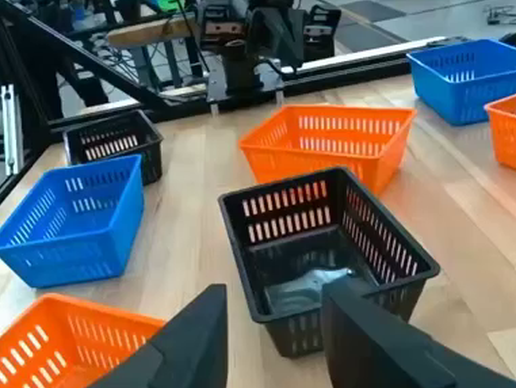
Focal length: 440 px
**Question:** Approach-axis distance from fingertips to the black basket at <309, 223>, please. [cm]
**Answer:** 28.3

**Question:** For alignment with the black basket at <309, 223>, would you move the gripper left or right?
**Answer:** right

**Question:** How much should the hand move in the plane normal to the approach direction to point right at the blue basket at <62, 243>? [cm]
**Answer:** 16.3 left, then 8.8 down

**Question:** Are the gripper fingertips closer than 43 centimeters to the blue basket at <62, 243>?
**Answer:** yes

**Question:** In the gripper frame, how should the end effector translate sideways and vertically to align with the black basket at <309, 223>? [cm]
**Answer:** 5.6 right, then 7.8 down

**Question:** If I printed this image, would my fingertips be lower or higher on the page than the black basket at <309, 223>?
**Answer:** lower

